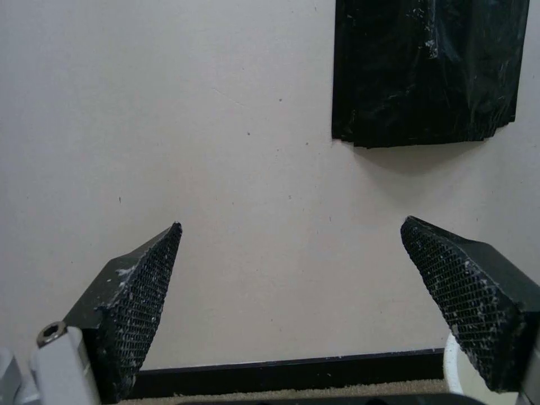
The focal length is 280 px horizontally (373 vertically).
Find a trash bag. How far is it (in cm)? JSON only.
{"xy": [426, 69], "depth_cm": 42.5}
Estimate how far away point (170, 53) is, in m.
0.491
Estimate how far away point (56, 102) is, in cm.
51.3
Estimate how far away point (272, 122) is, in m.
0.510
